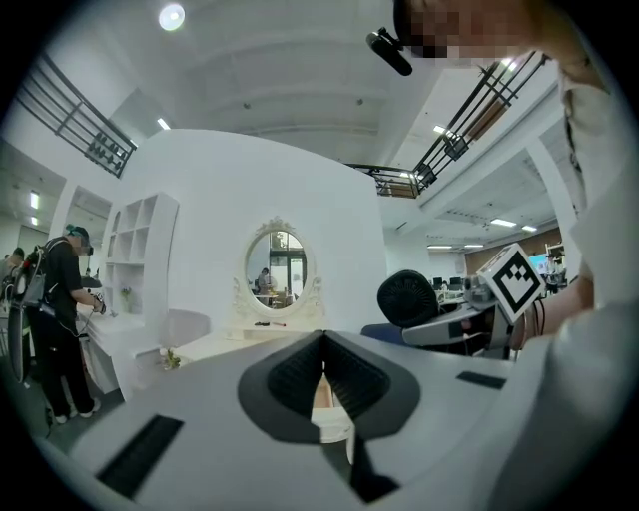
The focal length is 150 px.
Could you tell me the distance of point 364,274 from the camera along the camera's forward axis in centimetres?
107.8

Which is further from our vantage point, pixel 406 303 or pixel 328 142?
pixel 328 142

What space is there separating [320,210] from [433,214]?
296.9 cm

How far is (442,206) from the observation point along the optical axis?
7.688 feet

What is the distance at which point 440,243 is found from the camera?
4548 mm

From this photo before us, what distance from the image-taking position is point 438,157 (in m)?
2.511

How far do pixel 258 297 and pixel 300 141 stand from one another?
522.4 centimetres

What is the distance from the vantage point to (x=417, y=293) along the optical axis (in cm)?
16.6

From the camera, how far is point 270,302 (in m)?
1.014

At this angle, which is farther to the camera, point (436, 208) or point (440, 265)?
point (440, 265)

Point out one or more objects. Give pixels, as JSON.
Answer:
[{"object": "mirror", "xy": [279, 267]}]

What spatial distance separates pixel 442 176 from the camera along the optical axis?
6.830ft

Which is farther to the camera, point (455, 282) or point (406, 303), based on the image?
point (455, 282)

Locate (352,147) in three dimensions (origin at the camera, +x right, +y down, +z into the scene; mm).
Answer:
(1095, -3658, 4390)

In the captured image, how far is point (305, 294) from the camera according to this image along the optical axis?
3.271 ft

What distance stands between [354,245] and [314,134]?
4.816m

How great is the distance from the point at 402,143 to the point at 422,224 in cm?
249.3

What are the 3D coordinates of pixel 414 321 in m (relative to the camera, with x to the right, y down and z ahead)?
(0.124, 0.087, 0.171)
